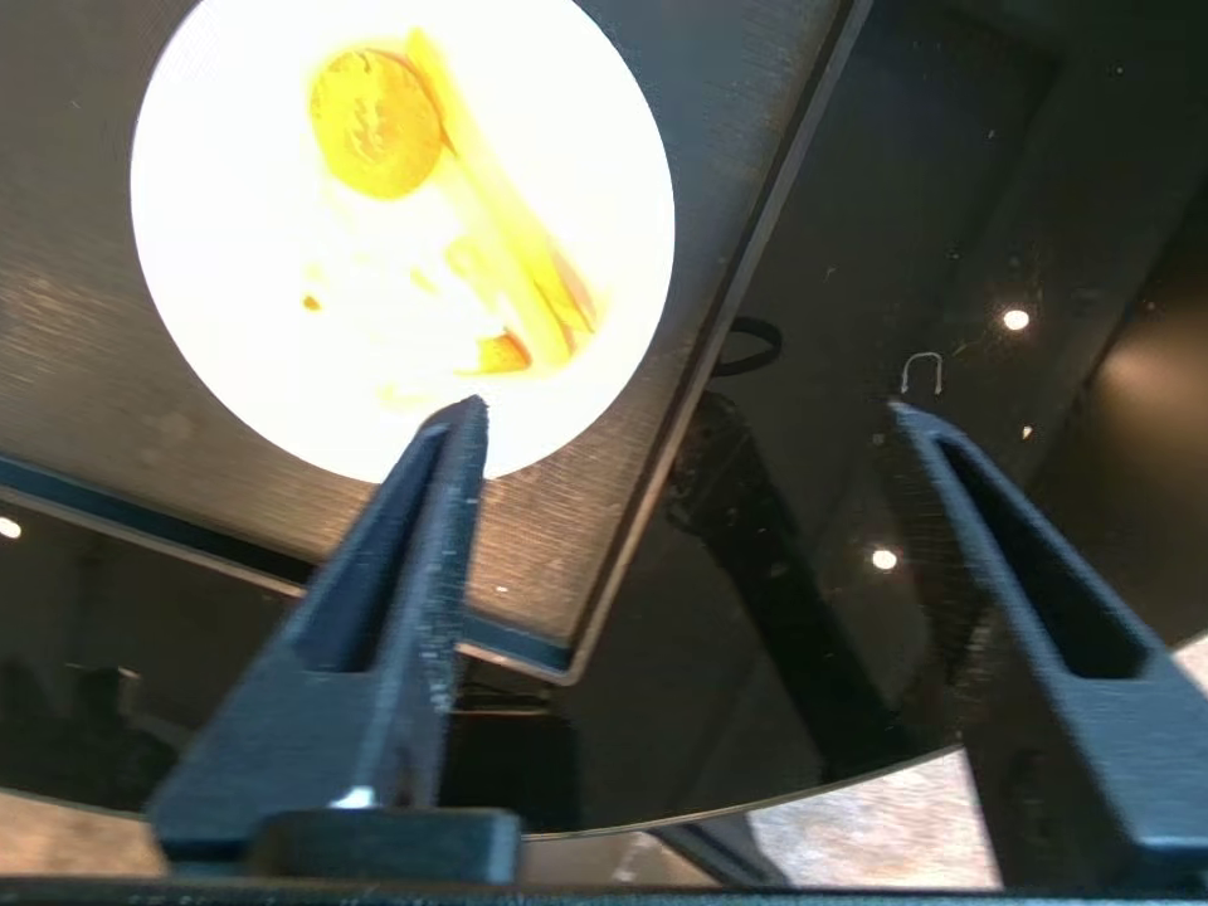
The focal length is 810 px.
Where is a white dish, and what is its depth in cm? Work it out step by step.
Pixel: (227, 167)
Edges: (136, 240), (672, 240)
Size in pixels = 672 - 136 = 536 px
True size ~ 12.5 cm
Distance from the camera = focal length * true size / size in pixels = 810 * 12.5 / 536 = 18.9 cm
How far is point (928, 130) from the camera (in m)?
0.226
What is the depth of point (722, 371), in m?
0.242
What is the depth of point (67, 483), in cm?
24.5
